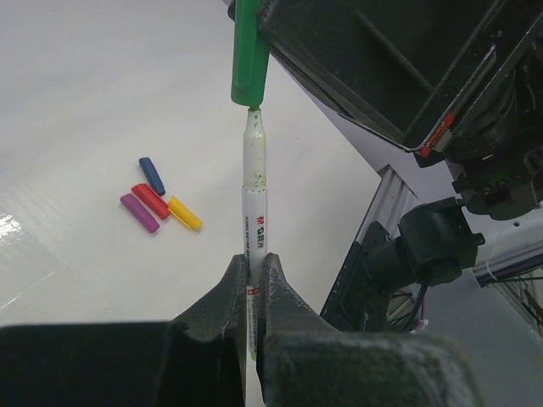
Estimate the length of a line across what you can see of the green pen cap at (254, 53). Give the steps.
Real size ≈ 1.1 cm
Edges: (233, 53), (268, 54)
Size in the image = √((268 − 233)² + (54 − 53)²) = 35 px
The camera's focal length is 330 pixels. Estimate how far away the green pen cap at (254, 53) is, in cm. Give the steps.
Distance = focal length × real size / size in the image = 330 × 1.1 / 35 = 10.4 cm
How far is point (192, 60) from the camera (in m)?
0.469
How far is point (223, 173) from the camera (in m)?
0.399
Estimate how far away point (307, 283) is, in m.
0.393
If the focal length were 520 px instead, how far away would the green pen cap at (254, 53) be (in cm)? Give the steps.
Distance = focal length × real size / size in the image = 520 × 1.1 / 35 = 16.3 cm
